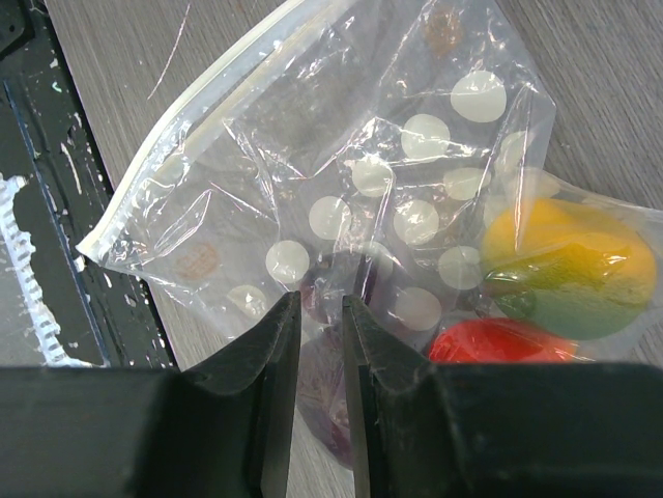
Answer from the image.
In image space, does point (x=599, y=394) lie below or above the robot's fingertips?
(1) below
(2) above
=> (1)
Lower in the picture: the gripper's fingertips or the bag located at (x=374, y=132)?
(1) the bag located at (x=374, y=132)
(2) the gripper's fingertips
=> (2)
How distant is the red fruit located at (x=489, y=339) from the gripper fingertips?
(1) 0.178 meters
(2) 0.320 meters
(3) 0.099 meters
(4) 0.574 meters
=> (3)
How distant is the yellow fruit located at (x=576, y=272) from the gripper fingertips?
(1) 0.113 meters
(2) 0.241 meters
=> (1)
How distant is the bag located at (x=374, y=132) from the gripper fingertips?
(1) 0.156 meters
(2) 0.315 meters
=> (1)
